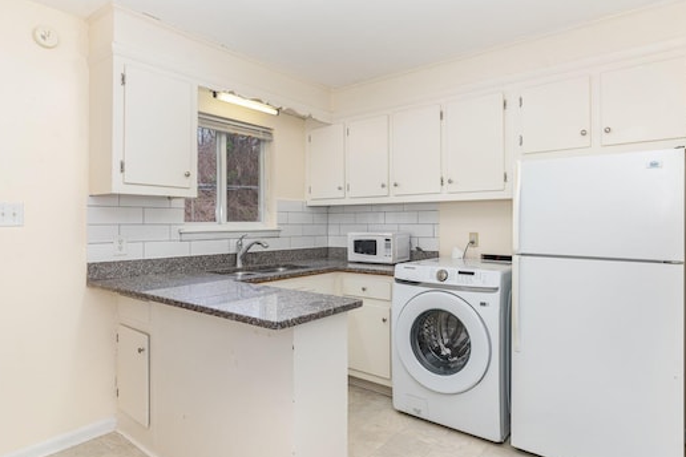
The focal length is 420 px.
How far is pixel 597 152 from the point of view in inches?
93.2

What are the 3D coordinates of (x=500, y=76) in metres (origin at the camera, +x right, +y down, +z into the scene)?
(1.02, -0.98, 2.71)

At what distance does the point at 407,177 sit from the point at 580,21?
1.41m

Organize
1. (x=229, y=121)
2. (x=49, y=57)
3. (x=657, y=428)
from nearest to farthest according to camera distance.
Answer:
1. (x=657, y=428)
2. (x=49, y=57)
3. (x=229, y=121)

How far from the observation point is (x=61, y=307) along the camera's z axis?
231cm

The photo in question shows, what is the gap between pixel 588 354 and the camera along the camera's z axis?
201 centimetres

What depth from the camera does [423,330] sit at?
265 cm

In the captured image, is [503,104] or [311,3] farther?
[503,104]

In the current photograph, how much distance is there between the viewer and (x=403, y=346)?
8.68 ft

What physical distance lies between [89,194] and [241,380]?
4.78ft

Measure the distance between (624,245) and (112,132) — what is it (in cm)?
257

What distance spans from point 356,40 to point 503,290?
1736mm

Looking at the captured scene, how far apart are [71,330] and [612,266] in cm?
279

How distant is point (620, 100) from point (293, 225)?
2.47m

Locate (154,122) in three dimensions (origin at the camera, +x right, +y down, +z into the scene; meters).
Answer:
(-1.06, -0.60, 2.37)

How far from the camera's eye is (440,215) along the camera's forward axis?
3.28m

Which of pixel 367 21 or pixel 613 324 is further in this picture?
pixel 367 21

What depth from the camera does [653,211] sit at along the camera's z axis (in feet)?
6.08

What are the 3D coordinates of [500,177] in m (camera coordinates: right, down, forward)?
(1.01, -0.33, 2.72)

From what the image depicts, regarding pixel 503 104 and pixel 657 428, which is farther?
pixel 503 104

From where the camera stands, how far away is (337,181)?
140 inches

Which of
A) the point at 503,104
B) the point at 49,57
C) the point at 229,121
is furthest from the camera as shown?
the point at 229,121

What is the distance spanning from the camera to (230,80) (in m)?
2.78
